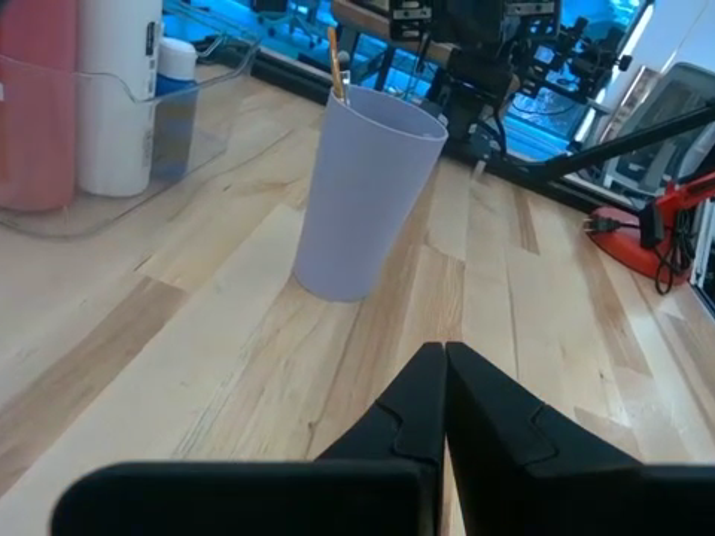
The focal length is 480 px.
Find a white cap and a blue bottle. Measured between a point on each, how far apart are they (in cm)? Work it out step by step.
White cap: pixel (178, 52), depth ≈ 33.7 cm
Blue bottle: pixel (175, 121), depth ≈ 35.0 cm
Offset across the image ≈ 4.5 cm
Depth offset = 35.0 - 33.7 = 1.3 cm
Distance = sqrt(offset across the image^2 + depth offset^2) = sqrt(4.5^2 + 1.3^2) = 4.7 cm
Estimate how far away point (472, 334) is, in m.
0.368
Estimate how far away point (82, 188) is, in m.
0.323
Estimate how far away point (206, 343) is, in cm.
26.9
